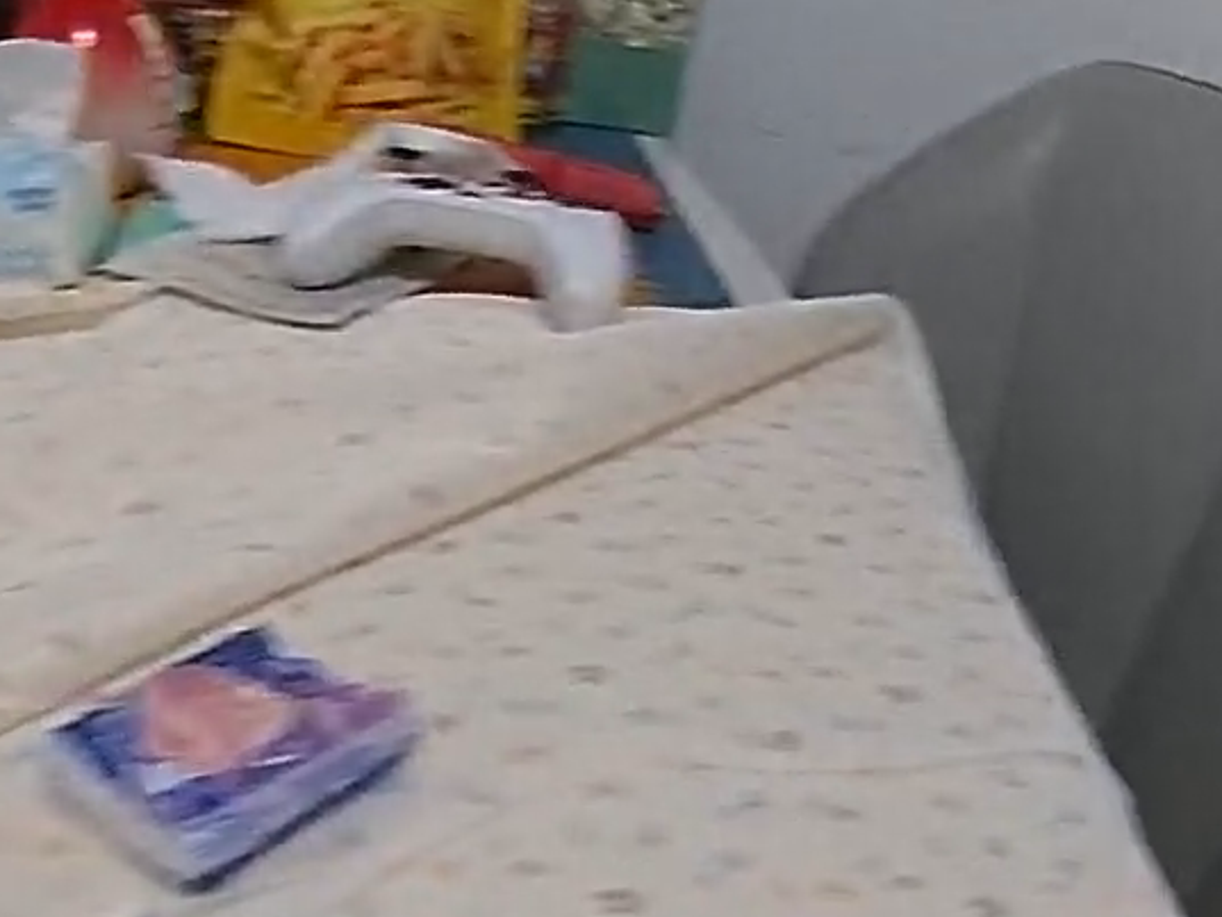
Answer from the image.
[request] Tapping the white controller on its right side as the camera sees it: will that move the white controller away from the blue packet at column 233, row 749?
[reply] No.
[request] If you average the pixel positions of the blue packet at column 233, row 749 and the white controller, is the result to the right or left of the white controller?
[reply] Left.
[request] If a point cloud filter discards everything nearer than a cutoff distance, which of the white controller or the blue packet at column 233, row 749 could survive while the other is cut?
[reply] The white controller.
